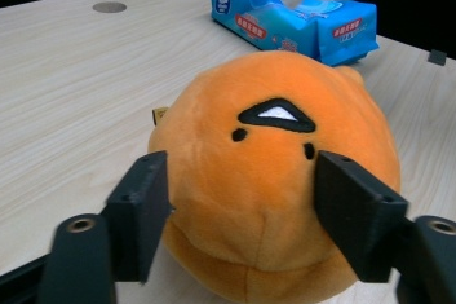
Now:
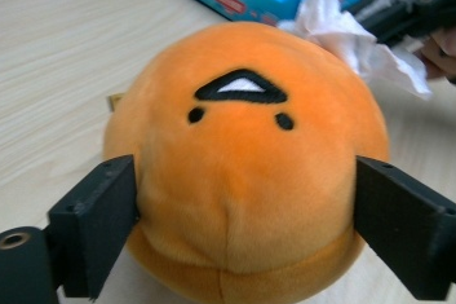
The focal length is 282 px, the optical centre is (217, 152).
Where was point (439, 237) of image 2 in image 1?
on the gripper
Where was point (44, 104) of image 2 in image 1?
[85, 121]
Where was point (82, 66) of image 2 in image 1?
[117, 87]
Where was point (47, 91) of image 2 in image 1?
[87, 109]
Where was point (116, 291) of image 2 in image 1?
[146, 290]
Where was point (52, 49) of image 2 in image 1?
[91, 71]
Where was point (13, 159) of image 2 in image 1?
[59, 170]
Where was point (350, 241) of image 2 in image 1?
hidden
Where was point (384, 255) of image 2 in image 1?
on the gripper
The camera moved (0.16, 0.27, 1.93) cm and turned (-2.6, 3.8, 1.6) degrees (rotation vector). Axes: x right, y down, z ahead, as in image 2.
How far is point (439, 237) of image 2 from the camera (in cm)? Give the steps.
Same point in image 1: it moves with the camera, so can't triangulate
Depth by eye ~ 6.0 cm
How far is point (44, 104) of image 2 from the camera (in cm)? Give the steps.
Same point in image 1: (85, 121)
Lens distortion: small
With the camera's turn undone = (85, 121) rotated by (2.6, -3.8, -1.6) degrees = (60, 111)
Parallax in x = 60 - 44 = 16 px
Pixels from centre = 60 - 217 = -157 px
Depth = (focal length * move right - pixels from centre * move ahead) / parallax = (282 * 0.16 - (-157) * 1.93) / 16 = (45.12 - (-303.01)) / 16 = 348.13 / 16 = 21.8 cm
